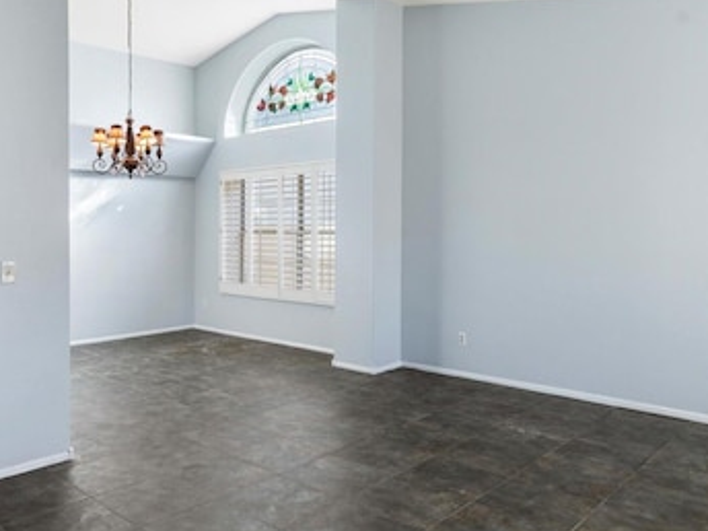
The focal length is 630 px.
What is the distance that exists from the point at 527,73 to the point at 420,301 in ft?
7.36

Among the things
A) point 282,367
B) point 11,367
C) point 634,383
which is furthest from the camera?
point 282,367

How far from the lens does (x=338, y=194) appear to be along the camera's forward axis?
20.2 feet

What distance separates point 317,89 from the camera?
7.22 meters

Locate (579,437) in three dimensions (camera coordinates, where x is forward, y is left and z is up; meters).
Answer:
(4.51, -1.45, -1.13)

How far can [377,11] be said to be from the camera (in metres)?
5.83

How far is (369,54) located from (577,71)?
5.77ft

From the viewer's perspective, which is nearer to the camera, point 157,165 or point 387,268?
point 387,268

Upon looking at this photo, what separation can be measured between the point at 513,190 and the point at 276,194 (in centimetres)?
280

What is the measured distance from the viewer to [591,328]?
5.40m

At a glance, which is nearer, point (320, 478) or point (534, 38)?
point (320, 478)

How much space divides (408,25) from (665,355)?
3595mm

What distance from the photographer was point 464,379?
594 cm

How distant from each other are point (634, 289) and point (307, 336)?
3.37 metres

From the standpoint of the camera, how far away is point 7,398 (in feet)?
10.8

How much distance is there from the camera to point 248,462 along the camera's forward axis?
3.73m

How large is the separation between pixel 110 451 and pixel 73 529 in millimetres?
1020

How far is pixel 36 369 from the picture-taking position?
3409 mm

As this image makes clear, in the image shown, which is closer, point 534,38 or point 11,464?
point 11,464

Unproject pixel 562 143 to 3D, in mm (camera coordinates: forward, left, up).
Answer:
(5445, -1672, 1013)

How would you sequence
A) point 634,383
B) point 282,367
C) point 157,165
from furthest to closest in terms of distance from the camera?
point 157,165 > point 282,367 > point 634,383

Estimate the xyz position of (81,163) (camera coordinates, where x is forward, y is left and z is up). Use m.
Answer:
(6.84, 3.14, 1.17)

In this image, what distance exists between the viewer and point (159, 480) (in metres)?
3.39
